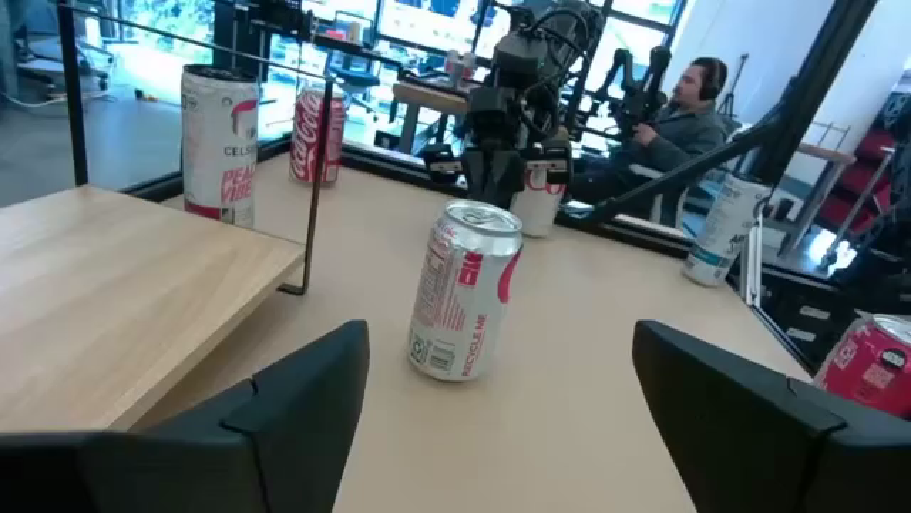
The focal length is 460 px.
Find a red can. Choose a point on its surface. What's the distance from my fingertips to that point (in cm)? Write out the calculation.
Where the fingertips would meet: at (502, 341), depth ~ 11.0 cm
Red can: at (308, 137), depth ~ 60.9 cm
Forward = object depth - fingertip depth = 60.9 - 11.0 = 49.9 cm
Right of the fingertips ~ -21.1 cm
Down from the fingertips ~ -18.2 cm
Total distance = sqrt(forward**2 + right**2 + down**2) = sqrt(49.9**2 + (-21.1)**2 + (-18.2)**2) = 57.2 cm
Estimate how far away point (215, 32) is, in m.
3.594
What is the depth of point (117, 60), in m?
3.637
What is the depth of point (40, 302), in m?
0.245
